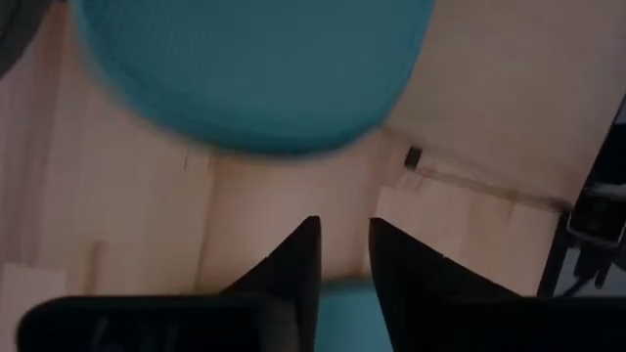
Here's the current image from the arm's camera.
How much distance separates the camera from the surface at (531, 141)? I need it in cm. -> 30.1 centimetres
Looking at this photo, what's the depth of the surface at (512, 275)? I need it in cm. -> 32.2 centimetres
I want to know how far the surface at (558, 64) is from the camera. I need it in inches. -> 11.5 inches
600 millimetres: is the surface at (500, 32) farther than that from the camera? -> No
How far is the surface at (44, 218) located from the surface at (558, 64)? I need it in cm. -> 44.9 centimetres
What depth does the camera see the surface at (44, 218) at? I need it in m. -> 0.226 metres
